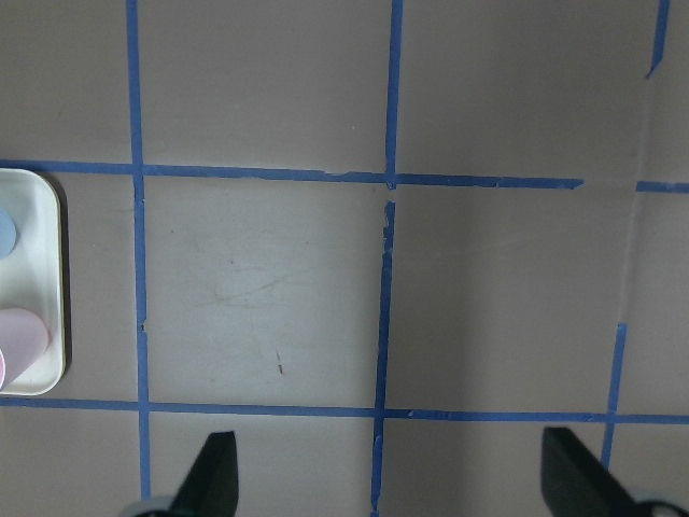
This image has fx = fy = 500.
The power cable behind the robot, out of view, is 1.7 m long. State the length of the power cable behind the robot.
1.7 m
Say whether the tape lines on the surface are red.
No, they're blue.
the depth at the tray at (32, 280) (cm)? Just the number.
48.6
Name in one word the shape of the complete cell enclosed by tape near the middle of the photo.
Square
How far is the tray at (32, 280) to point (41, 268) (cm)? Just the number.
1.5
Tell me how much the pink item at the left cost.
I can't tell its price from the photo.
